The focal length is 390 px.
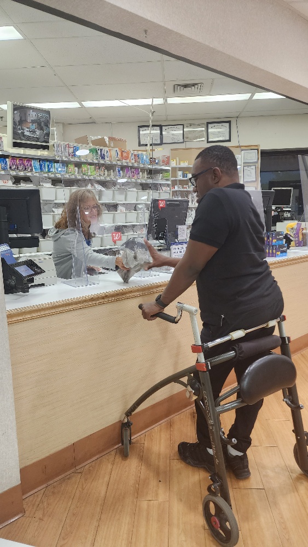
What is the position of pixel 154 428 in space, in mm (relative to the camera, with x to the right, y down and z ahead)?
(0, 904, 2260)

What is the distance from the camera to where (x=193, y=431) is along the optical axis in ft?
7.28

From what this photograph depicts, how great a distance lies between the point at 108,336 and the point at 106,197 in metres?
1.03

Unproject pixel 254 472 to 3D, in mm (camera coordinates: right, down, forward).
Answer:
(488, 968, 1874)

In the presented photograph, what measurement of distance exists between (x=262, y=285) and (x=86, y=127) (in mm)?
8747

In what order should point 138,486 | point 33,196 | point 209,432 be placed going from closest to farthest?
point 209,432 → point 138,486 → point 33,196

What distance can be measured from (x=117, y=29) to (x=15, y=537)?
2.63m

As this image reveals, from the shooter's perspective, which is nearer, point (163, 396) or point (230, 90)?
point (163, 396)

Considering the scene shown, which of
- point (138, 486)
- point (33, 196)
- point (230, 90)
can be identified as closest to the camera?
point (138, 486)

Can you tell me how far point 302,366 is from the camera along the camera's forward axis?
315cm

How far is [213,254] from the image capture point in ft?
4.85

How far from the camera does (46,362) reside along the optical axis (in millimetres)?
1702

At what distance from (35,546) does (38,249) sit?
3.85 m

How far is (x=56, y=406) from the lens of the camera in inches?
69.4

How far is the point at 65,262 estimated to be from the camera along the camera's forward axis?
223cm

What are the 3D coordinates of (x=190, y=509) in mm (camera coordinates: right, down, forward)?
(152, 997, 1631)

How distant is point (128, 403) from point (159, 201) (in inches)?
51.4

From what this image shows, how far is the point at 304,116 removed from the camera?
8656 millimetres

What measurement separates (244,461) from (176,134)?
316 inches

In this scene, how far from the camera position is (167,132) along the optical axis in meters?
8.59

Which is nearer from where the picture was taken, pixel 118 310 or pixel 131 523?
pixel 131 523

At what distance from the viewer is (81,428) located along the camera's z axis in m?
1.88

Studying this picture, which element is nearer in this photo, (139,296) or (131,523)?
(131,523)
